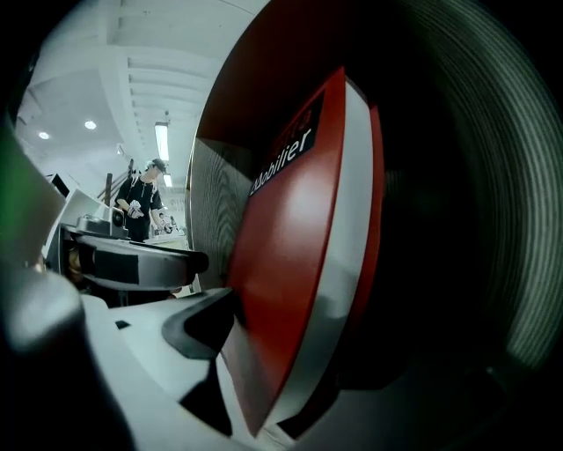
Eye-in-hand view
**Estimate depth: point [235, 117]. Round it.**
Around 0.13 m.

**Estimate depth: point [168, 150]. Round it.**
Around 2.00 m.

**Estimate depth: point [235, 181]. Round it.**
Around 0.20 m.

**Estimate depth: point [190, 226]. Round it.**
Around 0.40 m.

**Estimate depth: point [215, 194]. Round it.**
Around 0.18 m.

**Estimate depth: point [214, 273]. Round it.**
Around 0.18 m.

